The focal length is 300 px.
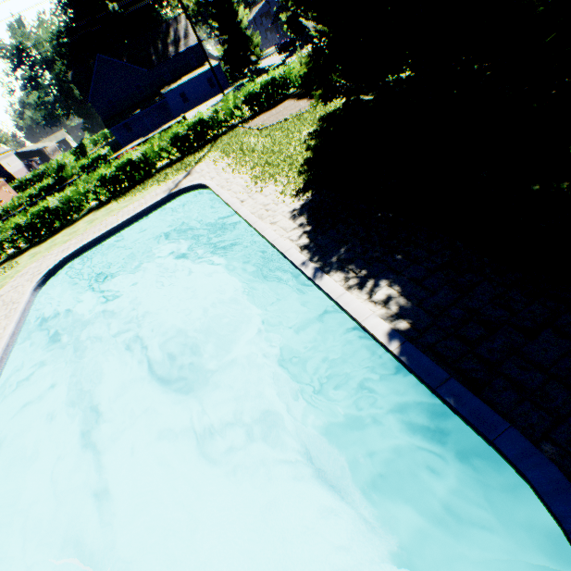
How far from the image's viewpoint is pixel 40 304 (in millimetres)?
14126

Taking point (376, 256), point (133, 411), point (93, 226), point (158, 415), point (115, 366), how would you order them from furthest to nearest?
point (93, 226) → point (115, 366) → point (133, 411) → point (158, 415) → point (376, 256)

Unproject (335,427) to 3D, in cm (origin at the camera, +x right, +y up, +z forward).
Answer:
(109, -310, 644)

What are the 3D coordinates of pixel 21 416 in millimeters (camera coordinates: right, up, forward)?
(-8681, -4328, 9786)

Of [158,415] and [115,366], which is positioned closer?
[158,415]

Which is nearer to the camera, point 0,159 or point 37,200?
point 37,200

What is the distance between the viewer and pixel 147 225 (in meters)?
17.0

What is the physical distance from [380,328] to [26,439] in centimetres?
1158

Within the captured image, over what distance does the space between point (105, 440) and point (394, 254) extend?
32.3ft

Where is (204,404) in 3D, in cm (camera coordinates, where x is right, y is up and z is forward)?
(-229, -340, 843)

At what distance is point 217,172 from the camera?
1611 cm

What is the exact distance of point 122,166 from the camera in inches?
849

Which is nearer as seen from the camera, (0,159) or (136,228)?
(136,228)

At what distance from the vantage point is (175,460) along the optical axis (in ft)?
24.6

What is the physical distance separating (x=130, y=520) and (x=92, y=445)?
3.31 m

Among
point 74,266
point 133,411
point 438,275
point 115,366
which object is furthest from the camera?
point 74,266

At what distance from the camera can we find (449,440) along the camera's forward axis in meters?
5.06

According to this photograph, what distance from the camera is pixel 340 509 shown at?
5.32m

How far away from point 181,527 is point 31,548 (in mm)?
4498

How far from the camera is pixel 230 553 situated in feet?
18.1

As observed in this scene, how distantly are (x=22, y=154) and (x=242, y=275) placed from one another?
102738mm

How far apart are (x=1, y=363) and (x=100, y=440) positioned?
15.9 ft

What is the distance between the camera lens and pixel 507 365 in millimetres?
3983
